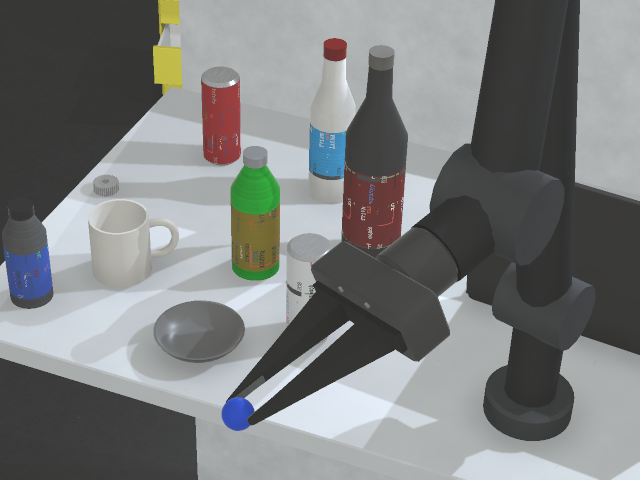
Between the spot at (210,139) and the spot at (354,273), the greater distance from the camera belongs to the spot at (210,139).
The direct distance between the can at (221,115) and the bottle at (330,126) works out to eighteen centimetres.
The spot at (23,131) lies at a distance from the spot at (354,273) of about two hundred seventy-eight centimetres.
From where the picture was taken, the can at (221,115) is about one hundred ninety-two centimetres away.
